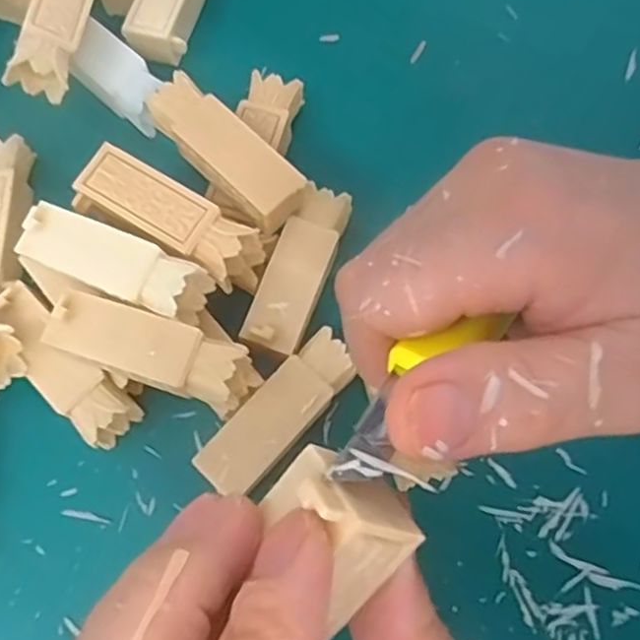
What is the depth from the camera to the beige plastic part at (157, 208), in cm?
23.7
